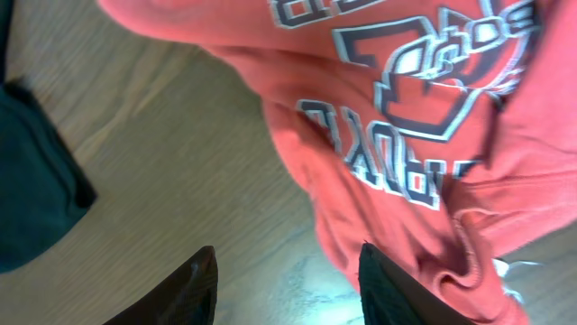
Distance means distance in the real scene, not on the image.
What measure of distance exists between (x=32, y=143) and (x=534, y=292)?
16.73 inches

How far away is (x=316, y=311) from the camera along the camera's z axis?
21.7 cm

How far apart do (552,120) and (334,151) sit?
12.2 centimetres

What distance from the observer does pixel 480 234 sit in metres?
0.174

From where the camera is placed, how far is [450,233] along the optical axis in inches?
6.89

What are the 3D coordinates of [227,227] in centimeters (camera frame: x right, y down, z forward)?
(-4.6, 5.3, 23.3)

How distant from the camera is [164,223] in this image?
0.813 feet

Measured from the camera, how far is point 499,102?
0.171 m

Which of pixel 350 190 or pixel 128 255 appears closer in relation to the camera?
pixel 350 190

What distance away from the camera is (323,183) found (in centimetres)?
18.4

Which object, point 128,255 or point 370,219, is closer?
point 370,219

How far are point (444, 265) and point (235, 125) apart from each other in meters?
0.172

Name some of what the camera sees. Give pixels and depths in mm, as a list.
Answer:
- red T-shirt (406, 135): 180 mm
- black shirt (27, 181): 284 mm

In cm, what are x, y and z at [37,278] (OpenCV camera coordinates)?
(-24.3, 11.5, 28.4)

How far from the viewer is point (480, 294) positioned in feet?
0.550

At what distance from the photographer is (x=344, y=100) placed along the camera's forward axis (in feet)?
0.596

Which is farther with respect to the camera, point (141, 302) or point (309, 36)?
point (309, 36)

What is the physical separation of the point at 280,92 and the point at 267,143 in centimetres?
4.7
